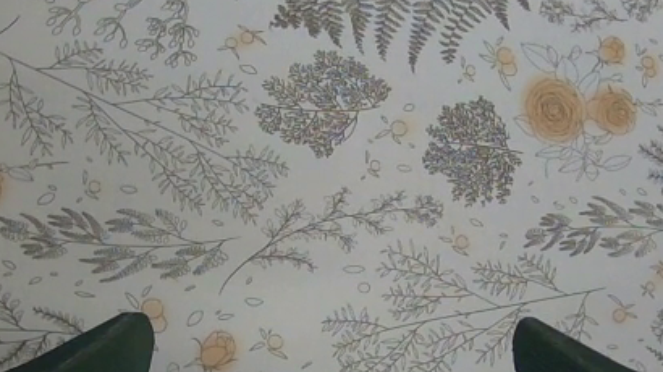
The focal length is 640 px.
Does the TCP fall short of the fabric at (340, 117) after 10 in along its heading?
Answer:
nope
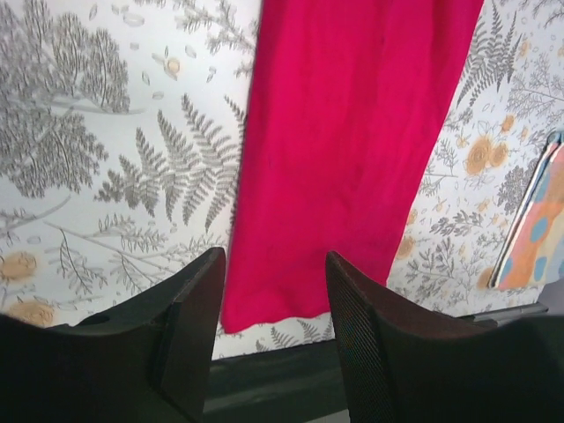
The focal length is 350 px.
Does the TCP fall short of the crimson cloth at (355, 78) after 4 in along its heading?
Answer:
yep
